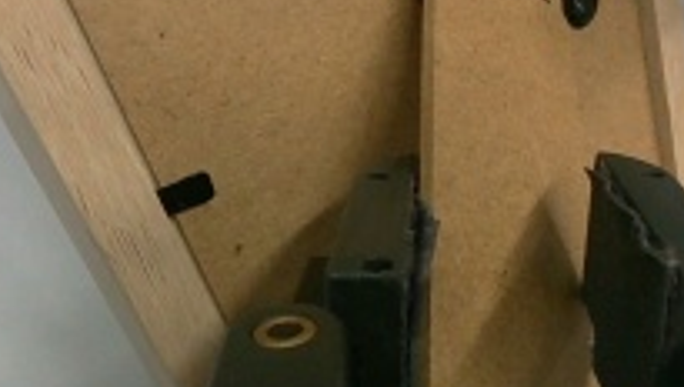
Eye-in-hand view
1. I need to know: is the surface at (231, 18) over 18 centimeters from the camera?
nope
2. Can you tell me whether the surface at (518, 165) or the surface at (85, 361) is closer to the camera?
the surface at (518, 165)
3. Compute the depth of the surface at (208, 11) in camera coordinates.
about 9.7 centimeters
